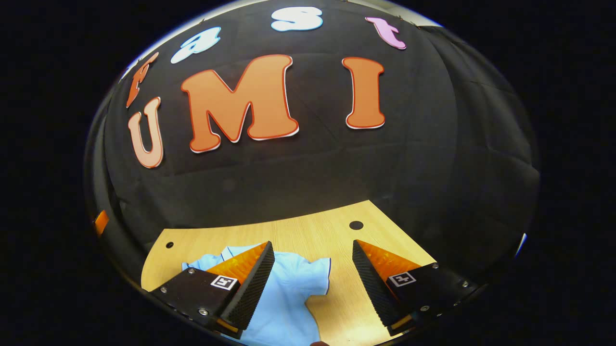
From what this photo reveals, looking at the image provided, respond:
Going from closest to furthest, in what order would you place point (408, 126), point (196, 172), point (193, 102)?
point (193, 102), point (196, 172), point (408, 126)

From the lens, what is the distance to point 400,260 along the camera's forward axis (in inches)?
3.53

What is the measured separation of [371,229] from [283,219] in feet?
1.157

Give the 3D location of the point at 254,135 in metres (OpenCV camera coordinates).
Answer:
(-0.164, -0.141, 0.426)

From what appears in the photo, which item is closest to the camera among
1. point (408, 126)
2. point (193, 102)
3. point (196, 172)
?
point (193, 102)

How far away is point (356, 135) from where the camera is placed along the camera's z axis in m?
0.499

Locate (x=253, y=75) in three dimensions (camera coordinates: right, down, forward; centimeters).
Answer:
(-16.1, -33.5, 33.7)

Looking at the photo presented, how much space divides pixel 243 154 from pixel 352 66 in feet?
1.613

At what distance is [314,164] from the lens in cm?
52.5

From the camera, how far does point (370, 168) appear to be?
1.909 feet

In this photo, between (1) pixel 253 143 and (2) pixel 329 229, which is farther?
(2) pixel 329 229

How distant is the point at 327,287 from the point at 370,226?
296mm

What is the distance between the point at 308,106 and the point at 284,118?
8.3 centimetres

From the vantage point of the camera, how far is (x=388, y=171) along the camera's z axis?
61.1 cm

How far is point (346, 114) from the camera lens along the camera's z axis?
0.455 m

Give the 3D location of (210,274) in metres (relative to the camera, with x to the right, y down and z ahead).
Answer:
(-0.065, 0.073, 0.066)

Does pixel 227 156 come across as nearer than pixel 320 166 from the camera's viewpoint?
Yes

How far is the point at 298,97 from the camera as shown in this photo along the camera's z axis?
1.318 feet

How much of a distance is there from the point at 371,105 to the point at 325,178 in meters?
0.348

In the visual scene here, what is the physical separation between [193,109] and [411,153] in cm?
86.6

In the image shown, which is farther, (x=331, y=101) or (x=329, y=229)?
(x=329, y=229)

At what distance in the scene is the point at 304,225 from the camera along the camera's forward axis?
1.875 ft

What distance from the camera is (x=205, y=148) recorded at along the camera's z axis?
40.3 centimetres
